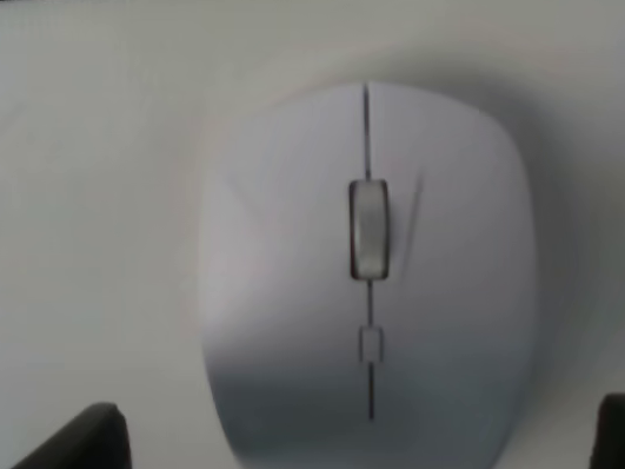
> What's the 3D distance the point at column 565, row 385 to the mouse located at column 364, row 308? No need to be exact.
Straight line: 69mm.
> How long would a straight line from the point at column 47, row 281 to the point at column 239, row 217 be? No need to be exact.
I'd say 54mm.
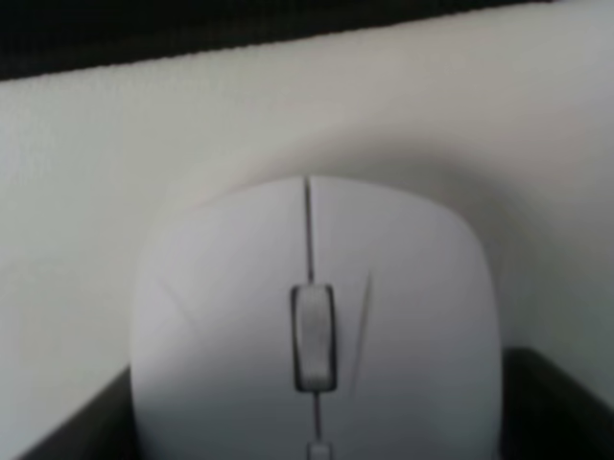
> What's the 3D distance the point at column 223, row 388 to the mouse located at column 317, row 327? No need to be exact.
Straight line: 17mm.
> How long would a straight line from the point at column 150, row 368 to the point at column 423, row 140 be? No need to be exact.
I'd say 59mm.
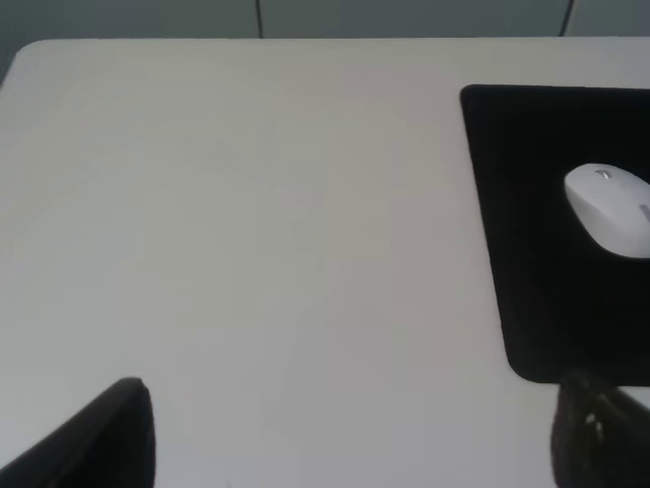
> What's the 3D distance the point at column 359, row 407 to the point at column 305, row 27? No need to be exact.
Straight line: 491mm.
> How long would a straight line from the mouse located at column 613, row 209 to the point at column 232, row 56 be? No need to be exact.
I'd say 391mm.
